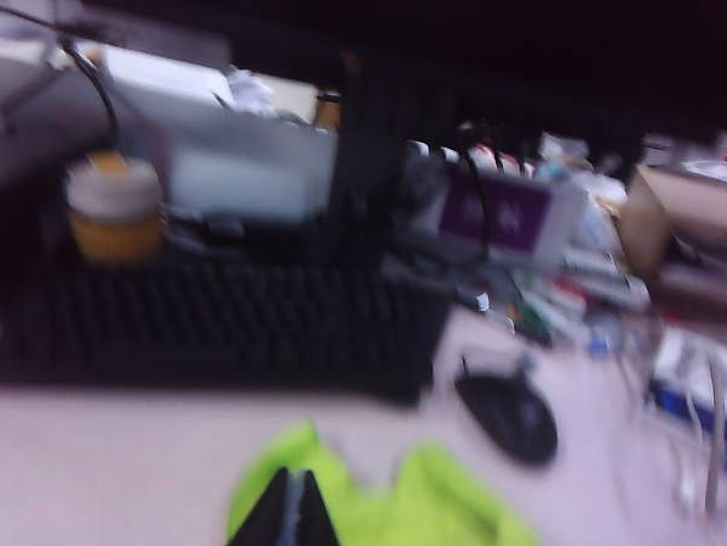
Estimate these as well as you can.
horizontal and vertical TCP correction for the rag seen at x=436, y=511: right 6cm, then down 24cm
forward TCP travel left to the rag seen at x=436, y=511: 17cm
